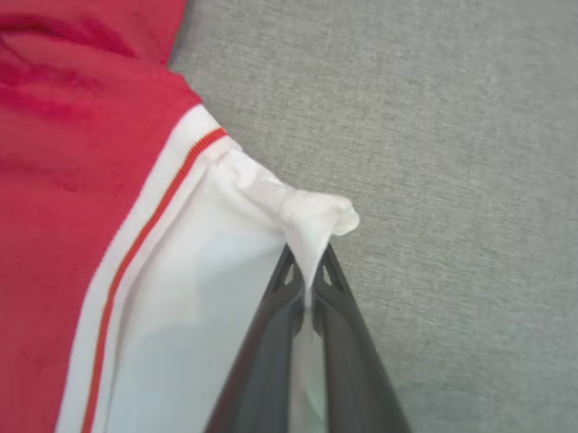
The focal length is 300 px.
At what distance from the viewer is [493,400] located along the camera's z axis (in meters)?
0.122

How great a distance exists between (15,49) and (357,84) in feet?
0.441

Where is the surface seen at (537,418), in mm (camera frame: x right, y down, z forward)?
(108, 88, 123)

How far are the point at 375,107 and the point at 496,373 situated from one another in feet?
0.409

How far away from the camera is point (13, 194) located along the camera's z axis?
0.364 feet

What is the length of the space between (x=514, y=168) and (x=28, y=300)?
8.16 inches

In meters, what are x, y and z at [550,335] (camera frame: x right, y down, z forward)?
(0.115, 0.053, 0.126)

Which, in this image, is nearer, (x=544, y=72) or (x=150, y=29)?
(x=150, y=29)

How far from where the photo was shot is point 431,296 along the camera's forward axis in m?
0.124

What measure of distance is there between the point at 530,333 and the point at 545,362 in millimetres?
15

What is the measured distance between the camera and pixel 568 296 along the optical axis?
12.9cm

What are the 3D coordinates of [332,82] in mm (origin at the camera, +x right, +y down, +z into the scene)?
(19, -59, 131)

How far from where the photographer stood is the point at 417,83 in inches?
5.28

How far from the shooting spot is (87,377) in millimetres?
110

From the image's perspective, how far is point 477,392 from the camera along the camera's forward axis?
0.122 meters

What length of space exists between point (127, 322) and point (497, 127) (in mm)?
177

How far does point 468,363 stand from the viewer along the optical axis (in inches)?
4.82

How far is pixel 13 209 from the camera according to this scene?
0.111 m

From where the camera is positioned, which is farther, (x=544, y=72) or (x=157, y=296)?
(x=544, y=72)

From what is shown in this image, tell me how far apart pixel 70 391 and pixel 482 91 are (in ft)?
0.697
